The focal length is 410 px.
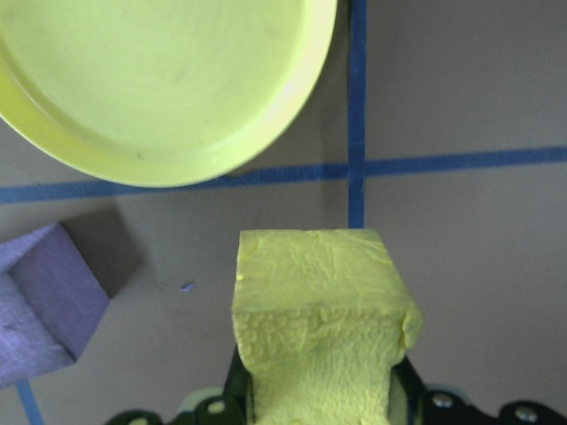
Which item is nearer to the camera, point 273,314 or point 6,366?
point 273,314

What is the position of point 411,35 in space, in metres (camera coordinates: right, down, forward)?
(0.072, -0.102, 0.236)

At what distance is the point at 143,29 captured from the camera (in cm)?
22.4

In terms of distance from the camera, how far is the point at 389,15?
23.3 cm

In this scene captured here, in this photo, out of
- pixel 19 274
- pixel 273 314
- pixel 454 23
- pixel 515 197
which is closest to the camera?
pixel 273 314

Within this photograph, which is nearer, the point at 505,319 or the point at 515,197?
the point at 515,197

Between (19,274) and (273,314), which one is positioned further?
(19,274)

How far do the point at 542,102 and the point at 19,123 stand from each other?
1.007 ft

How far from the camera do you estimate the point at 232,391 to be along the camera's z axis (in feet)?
0.394

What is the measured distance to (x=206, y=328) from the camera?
29.8 centimetres

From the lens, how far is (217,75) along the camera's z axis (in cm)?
23.4

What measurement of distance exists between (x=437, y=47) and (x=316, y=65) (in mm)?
74

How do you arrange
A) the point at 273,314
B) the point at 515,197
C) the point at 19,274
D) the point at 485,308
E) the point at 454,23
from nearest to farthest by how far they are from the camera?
the point at 273,314 → the point at 19,274 → the point at 454,23 → the point at 515,197 → the point at 485,308

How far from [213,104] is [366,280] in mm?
148

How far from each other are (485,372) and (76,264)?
12.39 inches

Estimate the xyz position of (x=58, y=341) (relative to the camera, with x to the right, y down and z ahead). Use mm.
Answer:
(-124, 70, 221)

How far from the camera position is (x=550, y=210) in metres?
0.280

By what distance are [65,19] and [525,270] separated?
0.335 m

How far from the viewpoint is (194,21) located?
0.224 metres

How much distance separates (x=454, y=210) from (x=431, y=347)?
0.113m

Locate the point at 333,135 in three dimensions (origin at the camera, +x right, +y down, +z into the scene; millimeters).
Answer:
(29, -47, 254)

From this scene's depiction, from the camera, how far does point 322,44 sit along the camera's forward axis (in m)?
0.221

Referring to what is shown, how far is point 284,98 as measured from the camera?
9.27 inches
